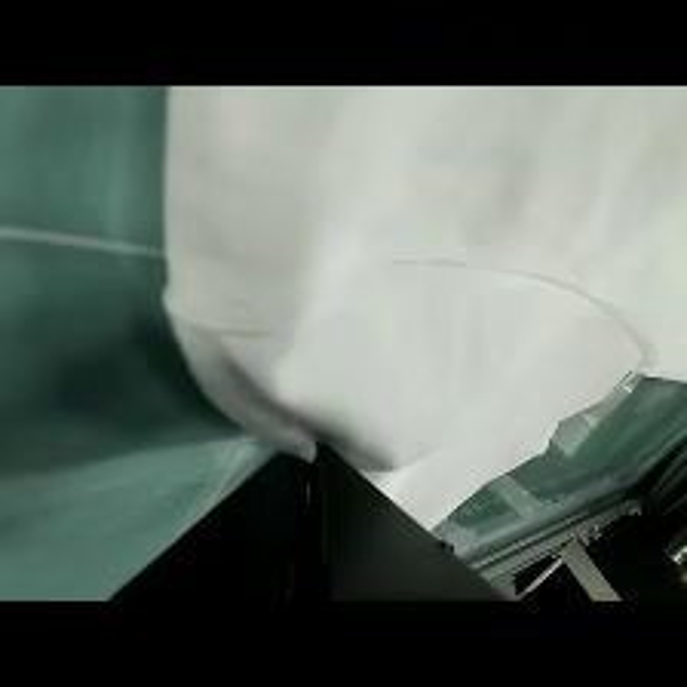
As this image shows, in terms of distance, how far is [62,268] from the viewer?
105 mm
